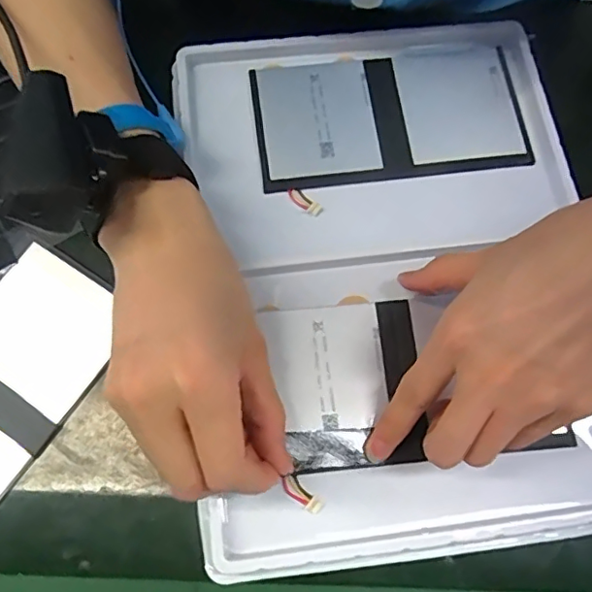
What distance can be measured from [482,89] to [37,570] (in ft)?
1.290

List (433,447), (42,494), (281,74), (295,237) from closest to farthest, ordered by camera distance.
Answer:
(433,447), (42,494), (295,237), (281,74)

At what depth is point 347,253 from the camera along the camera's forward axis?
0.332m

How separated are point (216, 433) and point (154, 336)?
1.91 inches

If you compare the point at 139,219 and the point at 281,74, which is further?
the point at 281,74

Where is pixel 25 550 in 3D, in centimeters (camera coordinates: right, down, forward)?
(-13.8, 13.0, 28.1)

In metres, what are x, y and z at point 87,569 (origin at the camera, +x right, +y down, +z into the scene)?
(-0.105, 0.138, 0.277)

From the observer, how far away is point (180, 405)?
8.80 inches

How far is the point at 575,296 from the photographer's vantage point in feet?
0.699

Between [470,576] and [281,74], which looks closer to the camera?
[470,576]

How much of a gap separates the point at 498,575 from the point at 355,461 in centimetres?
9.1

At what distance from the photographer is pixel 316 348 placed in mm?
313

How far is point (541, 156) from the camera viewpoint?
1.150ft

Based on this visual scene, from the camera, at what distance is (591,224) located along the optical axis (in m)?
0.212

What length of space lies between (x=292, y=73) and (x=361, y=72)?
0.047 metres

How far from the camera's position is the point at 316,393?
0.304 metres

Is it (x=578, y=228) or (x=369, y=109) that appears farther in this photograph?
(x=369, y=109)

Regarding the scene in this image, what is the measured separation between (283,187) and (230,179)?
0.034 m

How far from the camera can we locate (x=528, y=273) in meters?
0.227

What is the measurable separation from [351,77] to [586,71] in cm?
20.0

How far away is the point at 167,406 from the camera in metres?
0.223

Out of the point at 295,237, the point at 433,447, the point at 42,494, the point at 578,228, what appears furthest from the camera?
the point at 295,237

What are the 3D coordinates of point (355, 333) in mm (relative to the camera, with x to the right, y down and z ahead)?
(34, 21, 316)
